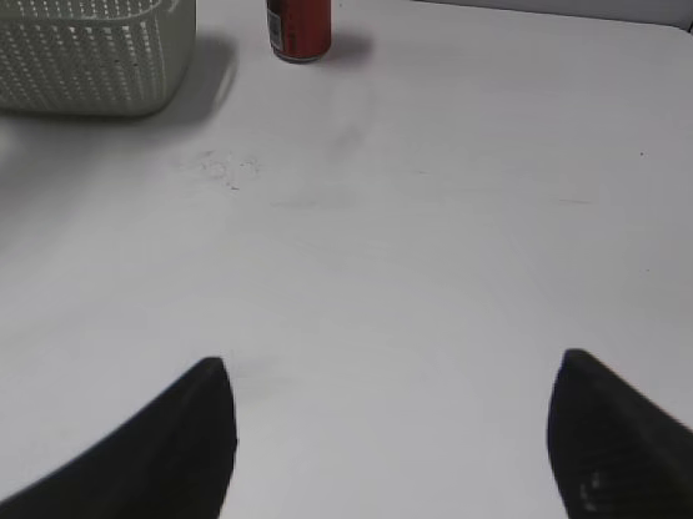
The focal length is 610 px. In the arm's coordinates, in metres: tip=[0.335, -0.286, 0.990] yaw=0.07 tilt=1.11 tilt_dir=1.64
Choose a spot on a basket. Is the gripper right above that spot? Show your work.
Basket: at (76, 56)
Spot straight below the gripper: below the image
Gap right in the image: about -0.211 m
Gap up in the image: about 0.329 m
Image right, in the arm's axes = (cos(yaw), sin(yaw)) = (cos(0.07), sin(0.07)) = (0.998, 0.070)
Image up, in the arm's axes = (-sin(yaw), cos(yaw)) = (-0.070, 0.998)
Move = gap right * image right + gap up * image up = -0.211 * (0.998, 0.070) + 0.329 * (-0.070, 0.998) = (-0.234, 0.314) m
New position = tip + move = (0.335, -0.286) + (-0.234, 0.314) = (0.101, 0.028) m
Length of the move = sqrt((-0.234)^2 + 0.314^2) = 0.392 m
Lined up (within 0.02 m)? 0.392 >= 0.02, so no
